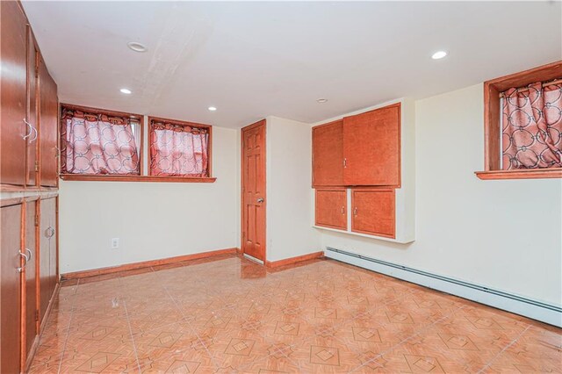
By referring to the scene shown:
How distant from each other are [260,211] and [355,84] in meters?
2.27

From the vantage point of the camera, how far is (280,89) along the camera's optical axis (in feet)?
9.36

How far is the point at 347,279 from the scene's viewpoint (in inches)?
134

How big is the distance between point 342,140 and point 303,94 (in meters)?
1.16

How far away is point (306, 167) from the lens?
4.39m

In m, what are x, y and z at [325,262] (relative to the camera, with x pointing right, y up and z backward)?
(0.68, -1.17, -4.15)

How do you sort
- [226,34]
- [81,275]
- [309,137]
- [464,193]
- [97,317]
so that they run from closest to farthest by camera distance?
[226,34], [97,317], [464,193], [81,275], [309,137]

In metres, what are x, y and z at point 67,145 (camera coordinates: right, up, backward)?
(-2.69, 0.53, -3.39)

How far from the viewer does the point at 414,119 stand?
10.6ft

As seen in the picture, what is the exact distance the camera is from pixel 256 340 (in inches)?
80.4

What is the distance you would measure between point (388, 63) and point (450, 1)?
0.75m

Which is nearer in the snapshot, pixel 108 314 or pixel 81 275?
pixel 108 314

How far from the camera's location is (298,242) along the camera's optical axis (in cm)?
426

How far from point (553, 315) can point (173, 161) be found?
15.2 feet

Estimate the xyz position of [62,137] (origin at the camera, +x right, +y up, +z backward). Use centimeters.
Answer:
(-272, 62, -336)

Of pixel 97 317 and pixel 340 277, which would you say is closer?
pixel 97 317

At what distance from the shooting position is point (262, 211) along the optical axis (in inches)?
162

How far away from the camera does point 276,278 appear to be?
3.43m

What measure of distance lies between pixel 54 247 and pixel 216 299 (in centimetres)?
177

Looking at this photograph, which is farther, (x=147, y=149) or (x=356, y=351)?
(x=147, y=149)

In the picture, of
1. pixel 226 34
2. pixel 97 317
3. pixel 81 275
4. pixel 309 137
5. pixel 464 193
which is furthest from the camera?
pixel 309 137

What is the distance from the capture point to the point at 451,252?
9.65ft

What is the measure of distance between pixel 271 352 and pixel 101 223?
9.76ft
